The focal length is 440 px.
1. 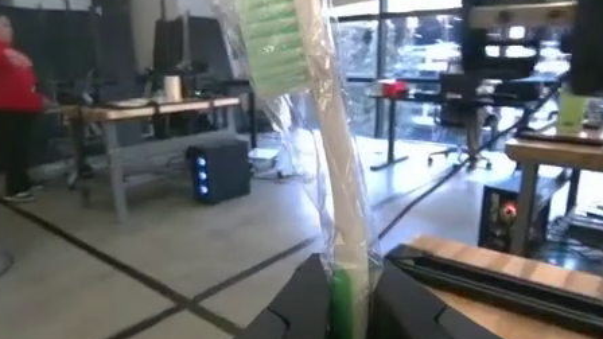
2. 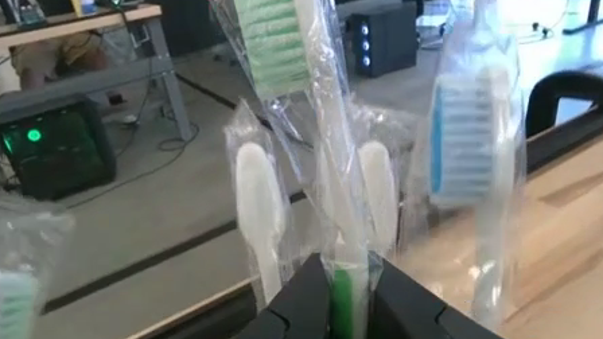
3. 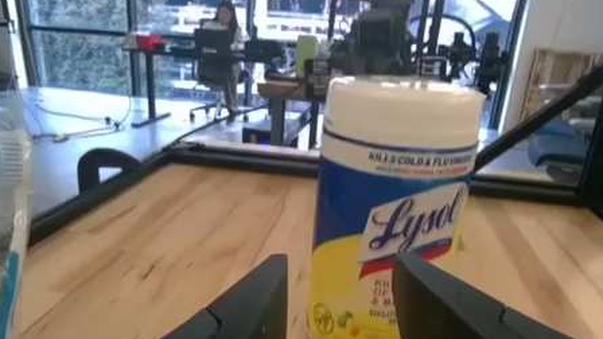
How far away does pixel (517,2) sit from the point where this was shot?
4.09m.
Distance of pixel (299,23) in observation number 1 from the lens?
0.08m.
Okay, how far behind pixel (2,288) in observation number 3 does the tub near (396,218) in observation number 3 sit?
0.05m.
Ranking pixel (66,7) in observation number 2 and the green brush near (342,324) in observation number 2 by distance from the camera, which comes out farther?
Pixel (66,7) in observation number 2.
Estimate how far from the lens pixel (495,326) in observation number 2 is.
0.25m.
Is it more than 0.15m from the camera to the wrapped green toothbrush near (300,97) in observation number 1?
No.
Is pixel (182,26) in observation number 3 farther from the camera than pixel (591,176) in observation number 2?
Yes.
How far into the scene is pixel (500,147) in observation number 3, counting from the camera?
0.70m.
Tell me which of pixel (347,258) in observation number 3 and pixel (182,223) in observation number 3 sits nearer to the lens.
Pixel (347,258) in observation number 3.
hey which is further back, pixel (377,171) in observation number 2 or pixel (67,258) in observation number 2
Pixel (67,258) in observation number 2.
